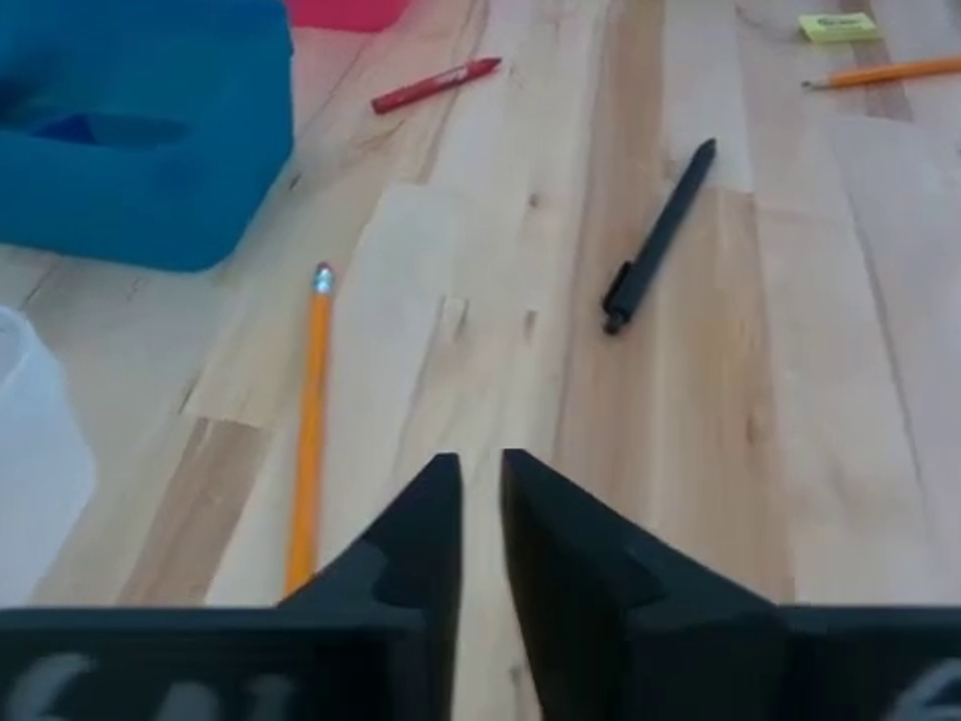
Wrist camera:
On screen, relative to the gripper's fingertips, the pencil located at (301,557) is lower.
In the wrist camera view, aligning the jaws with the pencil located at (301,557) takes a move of 4.6 cm left and 6.9 cm down.
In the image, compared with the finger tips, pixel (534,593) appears lower.
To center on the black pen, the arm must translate right.
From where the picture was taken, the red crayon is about 37.2 cm away.
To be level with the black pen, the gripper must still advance 16.5 cm.
